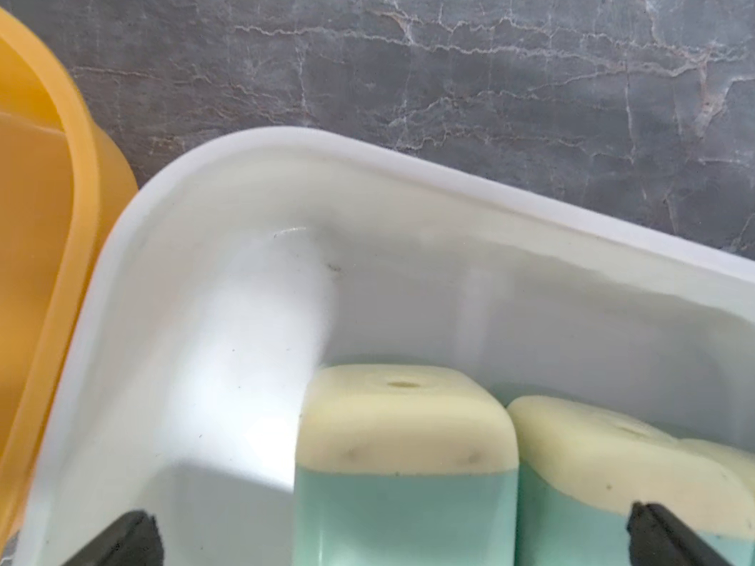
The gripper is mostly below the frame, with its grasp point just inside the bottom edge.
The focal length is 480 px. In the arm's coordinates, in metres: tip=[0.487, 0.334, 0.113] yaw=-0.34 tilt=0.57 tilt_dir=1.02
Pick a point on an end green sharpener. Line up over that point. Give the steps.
End green sharpener: at (403, 557)
Going straight down, the gripper lands at: (386, 524)
Gap right in the image ≈ 0.005 m
Gap up in the image ≈ -0.008 m
Image right, in the arm's axes = (cos(yaw), sin(yaw)) = (cos(-0.34), sin(-0.34)) = (0.943, -0.333)
Image up, in the arm's axes = (-sin(yaw), cos(yaw)) = (0.333, 0.943)
Move = gap right × image right + gap up × image up = 0.005 × (0.943, -0.333) + (-0.008) × (0.333, 0.943) = (0.002, -0.009) m
New position = tip + move = (0.487, 0.334) + (0.002, -0.009) = (0.489, 0.325) m
Distance to move = √(0.002² + (-0.009)²) = 0.009 m
Lined up already (within 0.02 m)? 0.009 < 0.02, so yes
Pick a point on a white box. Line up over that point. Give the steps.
White box: at (382, 157)
Going straight down, the gripper lands at: (386, 524)
Gap right in the image ≈ 0.000 m
Gap up in the image ≈ 0.083 m
Image right, in the arm's axes = (cos(yaw), sin(yaw)) = (cos(-0.34), sin(-0.34)) = (0.943, -0.333)
Image up, in the arm's axes = (-sin(yaw), cos(yaw)) = (0.333, 0.943)
Move = gap right × image right + gap up × image up = 0.000 × (0.943, -0.333) + 0.083 × (0.333, 0.943) = (0.028, 0.078) m
New position = tip + move = (0.487, 0.334) + (0.028, 0.078) = (0.515, 0.412) m
Distance to move = √(0.028² + 0.078²) = 0.083 m
Lined up already (within 0.02 m)? 0.083 ≥ 0.02, so no
